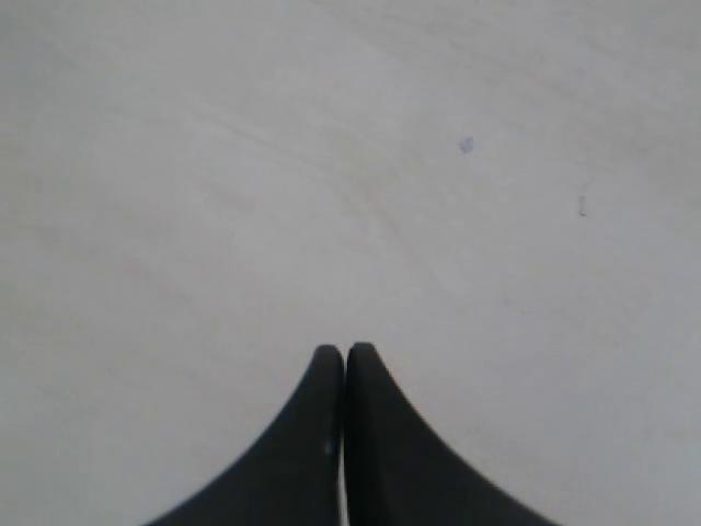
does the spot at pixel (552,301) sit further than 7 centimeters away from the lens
yes
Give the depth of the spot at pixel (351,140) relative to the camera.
15.9 centimeters
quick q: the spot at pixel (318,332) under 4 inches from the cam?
no
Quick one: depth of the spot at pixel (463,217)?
16.3 centimeters
